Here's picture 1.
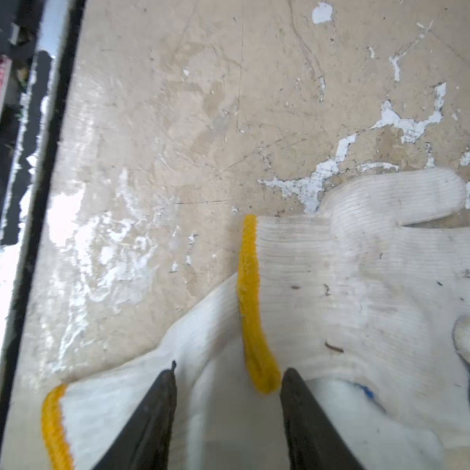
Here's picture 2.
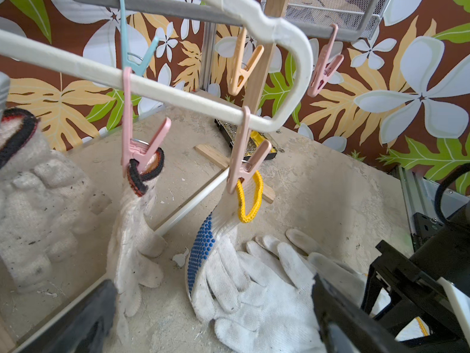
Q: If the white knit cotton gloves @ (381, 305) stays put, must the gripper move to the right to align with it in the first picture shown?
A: Yes
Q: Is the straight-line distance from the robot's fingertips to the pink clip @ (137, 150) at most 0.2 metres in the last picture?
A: Yes
